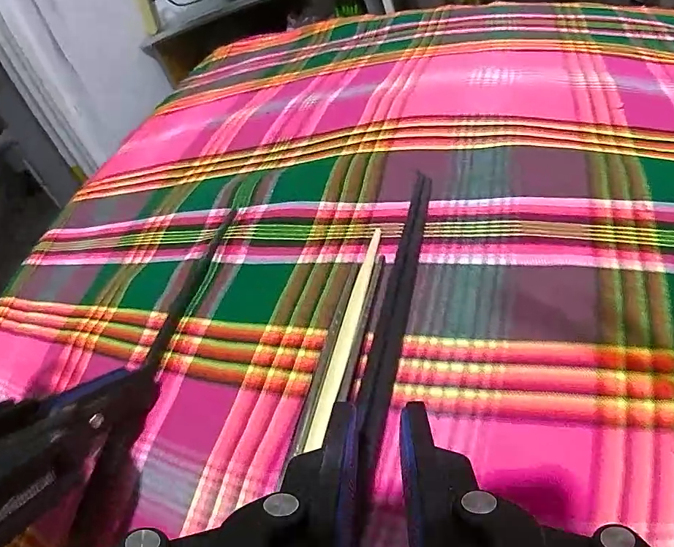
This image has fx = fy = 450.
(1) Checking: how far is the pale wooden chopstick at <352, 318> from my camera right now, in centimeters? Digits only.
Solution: 18.0
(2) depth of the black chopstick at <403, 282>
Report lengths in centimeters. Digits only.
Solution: 18.4
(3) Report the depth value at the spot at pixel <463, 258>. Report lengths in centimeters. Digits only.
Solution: 18.2
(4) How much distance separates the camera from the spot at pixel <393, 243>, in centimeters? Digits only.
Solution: 20.2
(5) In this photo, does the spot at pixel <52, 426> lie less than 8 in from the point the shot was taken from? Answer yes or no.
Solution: Yes.
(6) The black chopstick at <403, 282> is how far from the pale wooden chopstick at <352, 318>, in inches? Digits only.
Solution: 1.0
